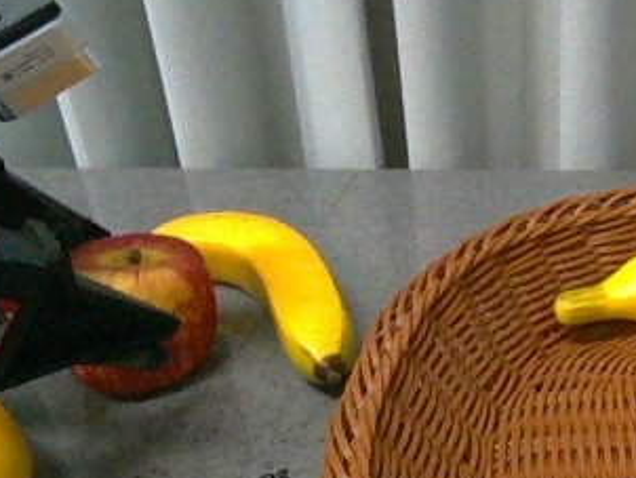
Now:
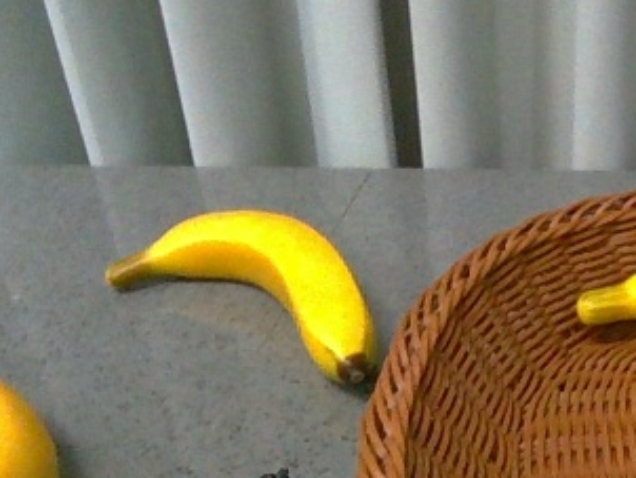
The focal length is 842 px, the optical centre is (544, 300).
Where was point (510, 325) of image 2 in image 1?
[487, 326]
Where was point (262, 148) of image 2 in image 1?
[249, 149]
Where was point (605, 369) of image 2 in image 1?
[582, 370]
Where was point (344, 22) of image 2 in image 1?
[329, 22]
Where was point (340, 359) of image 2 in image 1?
[317, 360]
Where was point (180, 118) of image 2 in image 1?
[167, 120]
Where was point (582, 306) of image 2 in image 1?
[559, 306]
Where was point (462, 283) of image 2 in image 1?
[436, 283]
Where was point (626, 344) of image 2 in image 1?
[604, 344]
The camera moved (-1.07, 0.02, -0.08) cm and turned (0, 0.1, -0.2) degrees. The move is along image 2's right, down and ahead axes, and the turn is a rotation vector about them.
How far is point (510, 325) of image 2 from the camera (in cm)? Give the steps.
Same point in image 1: (487, 326)
Lens distortion: small
Without the rotation = (487, 326) rotated by (0, -0.1, 0.2) degrees = (485, 326)
Shift in x = 485 - 510 = -25 px
Pixels from centre = 485 - 544 = -59 px
Depth = (focal length * move right - pixels from centre * move ahead) / shift = (842 * (-1.07) - (-59) * (-0.08)) / (-25) = (-900.94 - 4.72) / (-25) = -905.66 / (-25) = 36.2 cm
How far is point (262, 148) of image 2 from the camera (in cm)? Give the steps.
Same point in image 1: (249, 149)
Lens distortion: small
Without the rotation = (249, 149) rotated by (0, -0.1, 0.2) degrees = (248, 148)
Shift in x = 248 - 262 = -14 px
Pixels from centre = 248 - 544 = -296 px
Depth = (focal length * move right - pixels from centre * move ahead) / shift = (842 * (-1.07) - (-296) * (-0.08)) / (-14) = (-900.94 - 23.68) / (-14) = -924.62 / (-14) = 66.0 cm
